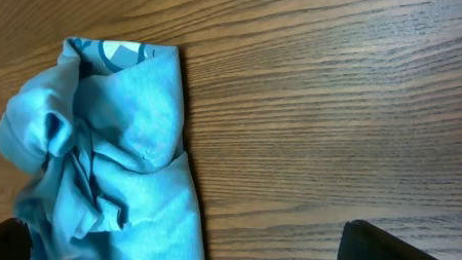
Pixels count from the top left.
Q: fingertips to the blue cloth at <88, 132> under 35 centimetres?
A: Yes
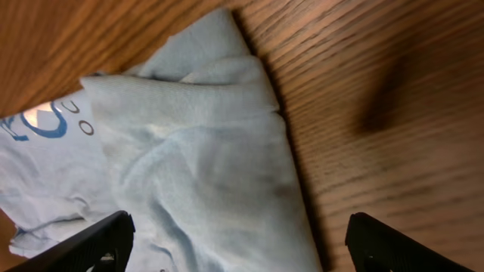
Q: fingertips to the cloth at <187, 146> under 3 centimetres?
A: No
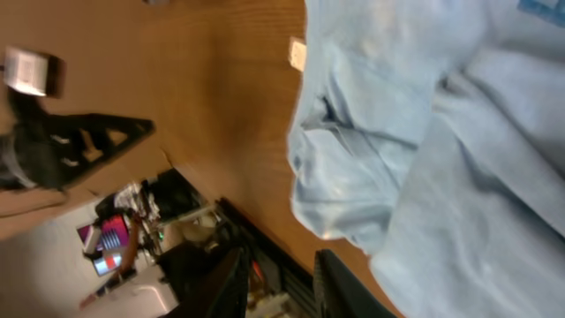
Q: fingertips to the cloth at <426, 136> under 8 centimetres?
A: No
